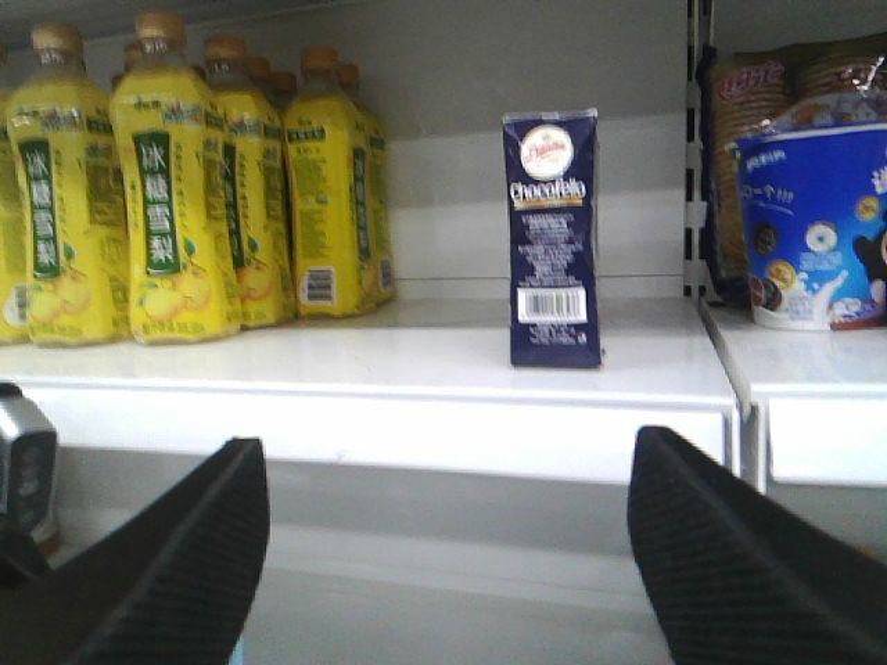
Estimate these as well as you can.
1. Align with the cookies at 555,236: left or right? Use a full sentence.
From the hand's current position, the cookies at 555,236 is to the right.
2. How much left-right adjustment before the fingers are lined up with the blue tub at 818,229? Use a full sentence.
I need to move sideways to line up with the blue tub at 818,229, and the move is 19.3 cm right.
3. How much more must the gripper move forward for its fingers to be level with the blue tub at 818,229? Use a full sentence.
In the gripper's forward direction, the gap from the tips to the blue tub at 818,229 measures 24.5 cm.
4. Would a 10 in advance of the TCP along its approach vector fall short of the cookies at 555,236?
No
